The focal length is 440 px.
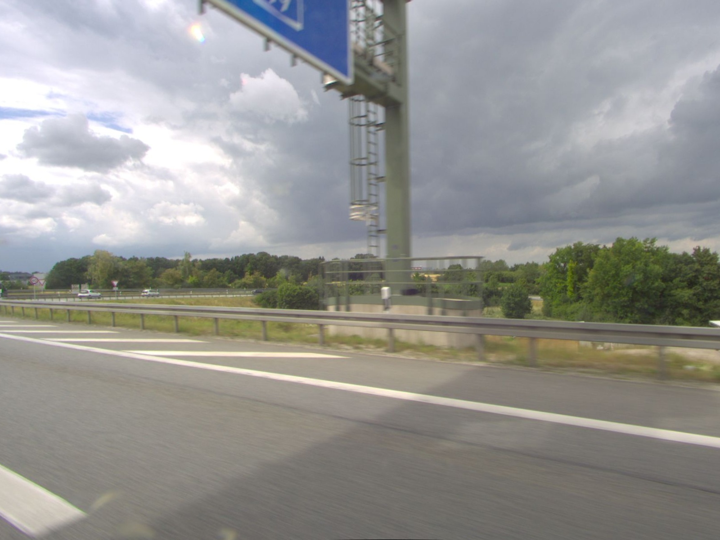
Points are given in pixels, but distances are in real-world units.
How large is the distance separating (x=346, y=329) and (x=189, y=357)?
4.39 m

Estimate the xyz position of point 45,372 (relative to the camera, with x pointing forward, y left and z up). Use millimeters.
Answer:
(7613, 5172, -1638)

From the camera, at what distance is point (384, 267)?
451 inches

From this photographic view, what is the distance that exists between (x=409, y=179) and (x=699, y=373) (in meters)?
7.78

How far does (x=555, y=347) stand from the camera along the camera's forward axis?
34.6 feet

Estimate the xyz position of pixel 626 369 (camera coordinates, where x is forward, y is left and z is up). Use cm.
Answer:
(765, -481, -172)

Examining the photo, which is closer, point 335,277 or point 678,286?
point 335,277

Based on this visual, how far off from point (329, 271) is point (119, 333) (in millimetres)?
6339

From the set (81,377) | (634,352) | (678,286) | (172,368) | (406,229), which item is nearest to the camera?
(81,377)

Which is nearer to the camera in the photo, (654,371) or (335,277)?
(654,371)

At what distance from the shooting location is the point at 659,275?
70.8 metres

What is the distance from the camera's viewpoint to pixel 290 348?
32.7ft

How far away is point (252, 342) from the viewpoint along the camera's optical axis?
36.1 feet

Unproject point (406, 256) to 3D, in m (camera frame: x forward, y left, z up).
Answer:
(11.90, -1.27, 0.34)

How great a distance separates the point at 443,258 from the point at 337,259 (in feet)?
10.3

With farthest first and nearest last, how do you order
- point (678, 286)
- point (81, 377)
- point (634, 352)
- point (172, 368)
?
point (678, 286) > point (634, 352) > point (172, 368) > point (81, 377)

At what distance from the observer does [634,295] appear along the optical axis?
239 feet

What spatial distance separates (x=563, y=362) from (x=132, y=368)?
8036 millimetres

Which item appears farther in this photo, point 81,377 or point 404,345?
point 404,345

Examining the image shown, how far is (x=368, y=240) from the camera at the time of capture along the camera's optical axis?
12.3 metres

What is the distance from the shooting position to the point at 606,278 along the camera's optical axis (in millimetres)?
74525

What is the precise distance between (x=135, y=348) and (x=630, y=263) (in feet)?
272

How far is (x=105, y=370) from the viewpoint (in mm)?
7772
